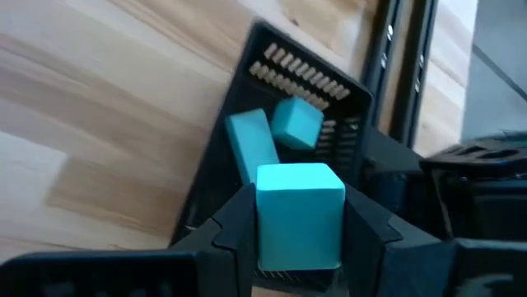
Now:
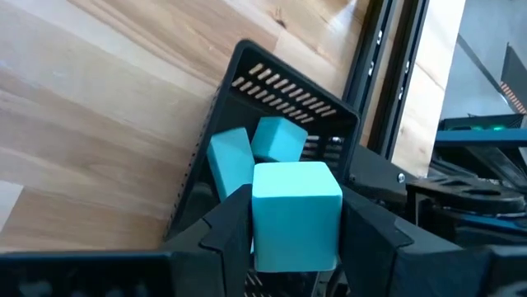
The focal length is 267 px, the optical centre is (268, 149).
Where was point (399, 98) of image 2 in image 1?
[416, 90]
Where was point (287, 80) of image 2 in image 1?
[300, 59]
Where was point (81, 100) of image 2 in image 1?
[118, 82]
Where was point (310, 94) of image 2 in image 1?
[323, 73]
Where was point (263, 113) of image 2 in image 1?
[280, 99]
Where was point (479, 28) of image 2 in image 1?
[503, 46]
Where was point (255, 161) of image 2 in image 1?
[273, 141]
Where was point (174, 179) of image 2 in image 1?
[196, 157]
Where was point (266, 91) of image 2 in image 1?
[281, 75]
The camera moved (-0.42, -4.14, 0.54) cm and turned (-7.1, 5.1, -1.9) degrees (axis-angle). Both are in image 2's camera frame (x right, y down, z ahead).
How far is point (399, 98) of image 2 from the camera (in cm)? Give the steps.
Same point in image 1: (416, 90)
Lens distortion: small
Corrected for the turn = (416, 90) rotated by (7.1, -5.1, 1.9) degrees = (393, 62)
Disparity in y = 62 − 98 = -36 px
Pixels from centre = 62 − 149 = -87 px
Depth = (focal length × move down − pixels from centre × move ahead) / disparity = (267 × (-4.14) − (-87) × 0.54) / (-36) = (-1105.38 − (-46.98)) / (-36) = -1058.4 / (-36) = 29.4 cm
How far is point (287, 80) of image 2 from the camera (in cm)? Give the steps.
Same point in image 1: (300, 59)
Lens distortion: small
Corrected for the turn = (300, 59) rotated by (7.1, -5.1, 1.9) degrees = (281, 22)
Disparity in y = 22 − 80 = -58 px
Pixels from centre = 22 − 149 = -127 px
Depth = (focal length × move down − pixels from centre × move ahead) / disparity = (267 × (-4.14) − (-127) × 0.54) / (-58) = (-1105.38 − (-68.58)) / (-58) = -1036.8 / (-58) = 17.9 cm
